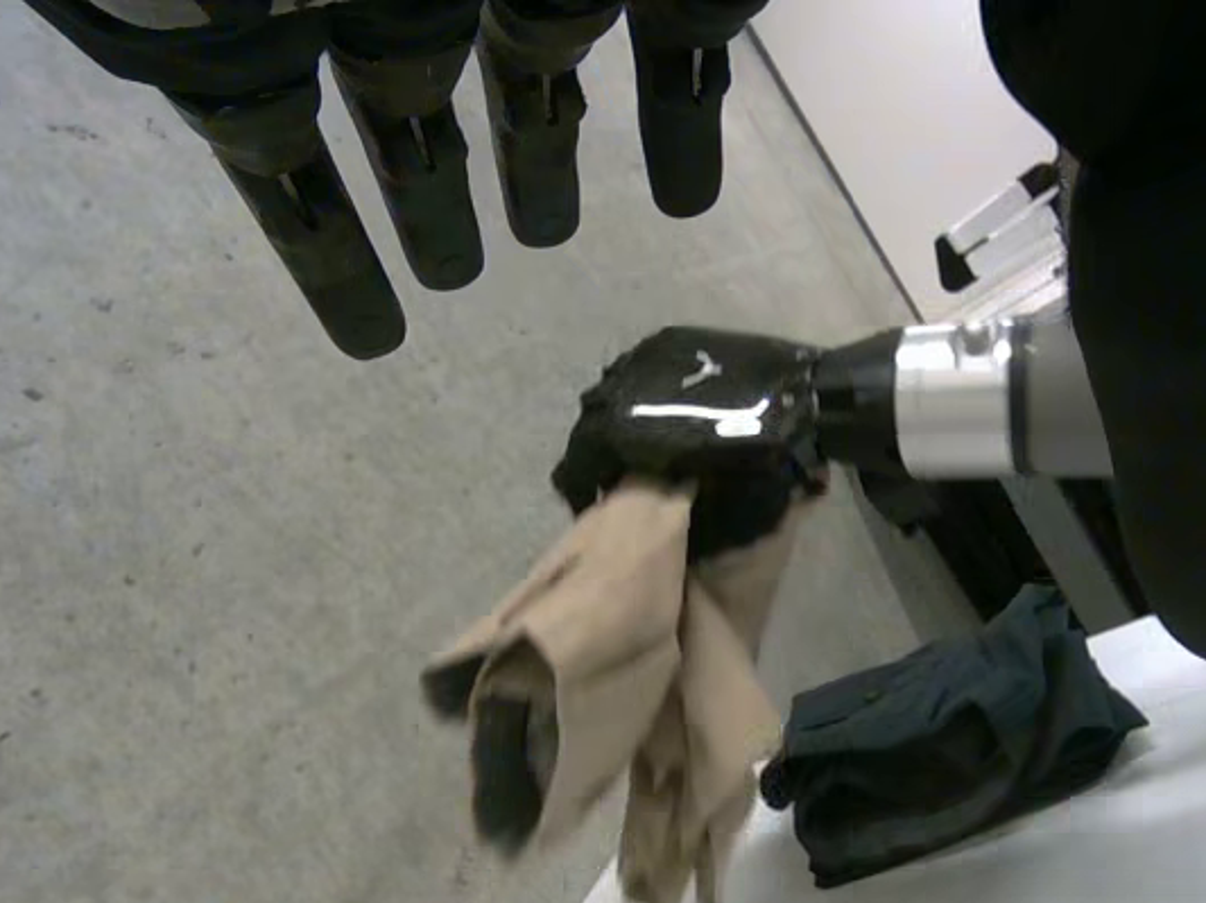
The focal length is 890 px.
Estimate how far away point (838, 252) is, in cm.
232.9
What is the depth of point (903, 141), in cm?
245.0
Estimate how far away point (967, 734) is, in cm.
54.0
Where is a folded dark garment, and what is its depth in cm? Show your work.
Location: (944, 759)
Opposite edges: (791, 814), (1097, 666)
Span in the image = sqrt((1097 - 791)**2 + (814 - 666)**2) = 340 px
Physical span ~ 21.9 cm
Distance from the camera = focal length * physical span / span in the image = 890 * 21.9 / 340 = 57.3 cm
